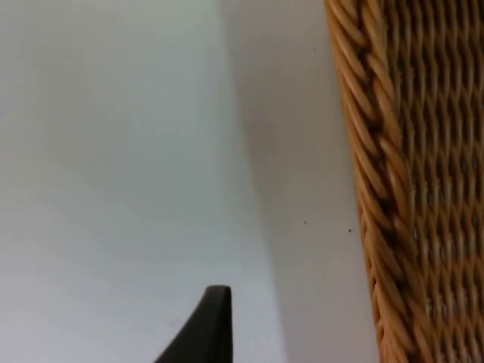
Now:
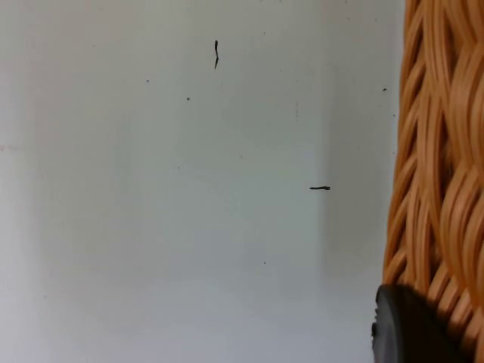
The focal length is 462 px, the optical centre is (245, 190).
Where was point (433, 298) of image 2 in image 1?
moved
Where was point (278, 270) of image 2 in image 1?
out of view
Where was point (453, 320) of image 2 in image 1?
moved
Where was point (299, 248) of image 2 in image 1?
out of view
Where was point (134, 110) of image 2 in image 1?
[296, 254]
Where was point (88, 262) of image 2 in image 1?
out of view
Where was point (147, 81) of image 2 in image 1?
[305, 221]
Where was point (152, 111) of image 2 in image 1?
[314, 251]
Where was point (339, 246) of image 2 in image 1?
out of view
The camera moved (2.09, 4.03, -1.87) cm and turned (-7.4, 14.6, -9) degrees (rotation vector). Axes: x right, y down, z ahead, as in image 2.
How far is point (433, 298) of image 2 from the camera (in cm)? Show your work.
In image 1: it moved, so can't triangulate
Depth by eye ≈ 12.2 cm
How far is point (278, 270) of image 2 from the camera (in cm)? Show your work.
In image 1: out of view, so can't triangulate
Depth by eye ≈ 28.0 cm
